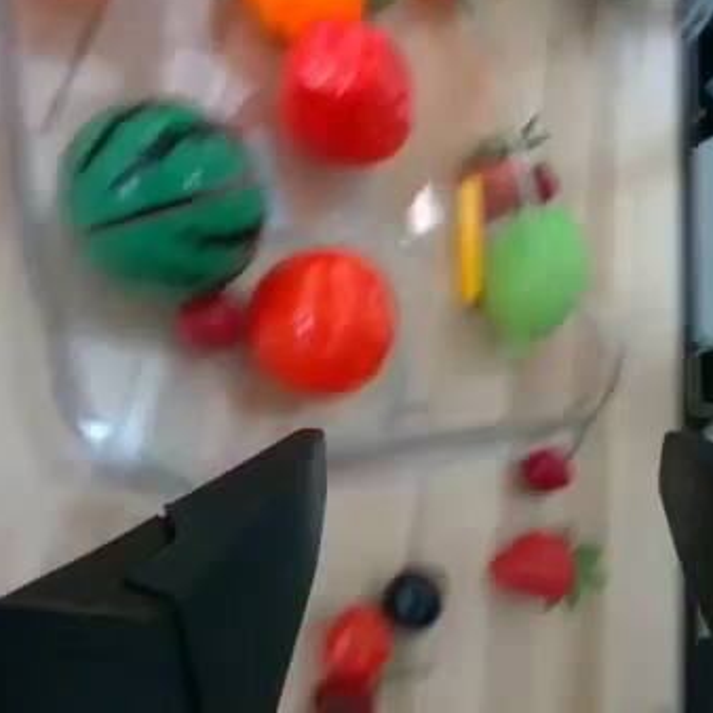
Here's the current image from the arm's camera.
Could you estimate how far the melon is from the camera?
approximately 19.5 centimeters
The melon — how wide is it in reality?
approximately 5.6 centimeters
